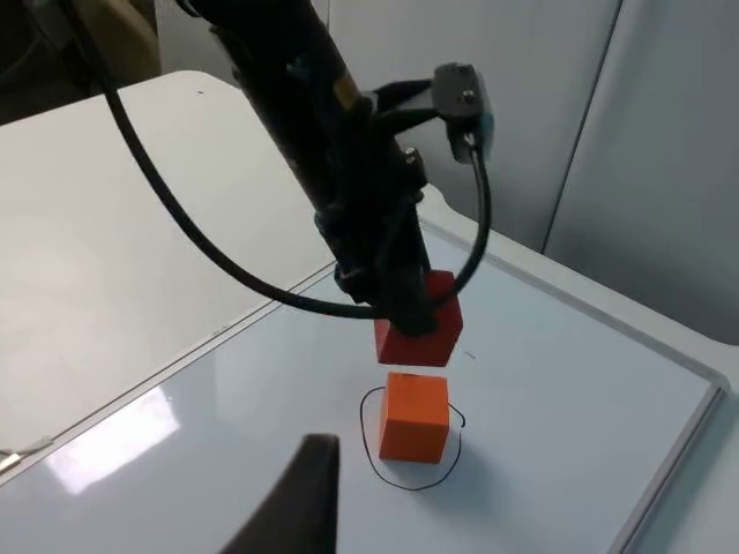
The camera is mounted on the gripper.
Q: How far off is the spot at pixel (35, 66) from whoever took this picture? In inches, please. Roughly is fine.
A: 111in
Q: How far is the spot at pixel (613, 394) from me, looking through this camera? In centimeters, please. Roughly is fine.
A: 65cm
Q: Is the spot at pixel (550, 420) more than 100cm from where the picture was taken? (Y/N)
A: N
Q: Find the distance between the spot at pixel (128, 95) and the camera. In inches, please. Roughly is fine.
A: 40in
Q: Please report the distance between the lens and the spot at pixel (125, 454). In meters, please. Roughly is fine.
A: 0.55m
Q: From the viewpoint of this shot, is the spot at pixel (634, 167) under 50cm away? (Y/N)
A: N
